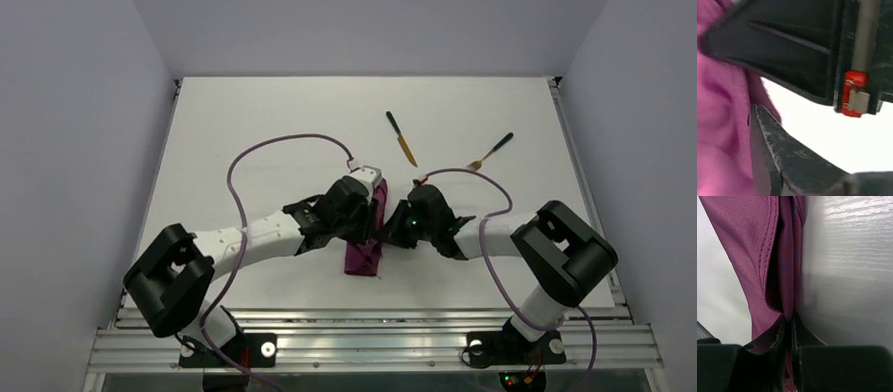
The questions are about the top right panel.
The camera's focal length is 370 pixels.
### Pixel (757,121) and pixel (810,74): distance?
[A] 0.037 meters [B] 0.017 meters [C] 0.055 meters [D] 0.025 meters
C

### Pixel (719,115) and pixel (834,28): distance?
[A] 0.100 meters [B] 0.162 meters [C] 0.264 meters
A

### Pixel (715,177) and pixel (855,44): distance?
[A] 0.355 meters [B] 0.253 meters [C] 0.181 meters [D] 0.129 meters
D

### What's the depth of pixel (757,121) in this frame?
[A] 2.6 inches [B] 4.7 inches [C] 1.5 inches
B

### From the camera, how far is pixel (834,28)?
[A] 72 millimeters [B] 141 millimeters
B

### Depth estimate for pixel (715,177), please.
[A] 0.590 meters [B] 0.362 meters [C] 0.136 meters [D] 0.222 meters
D

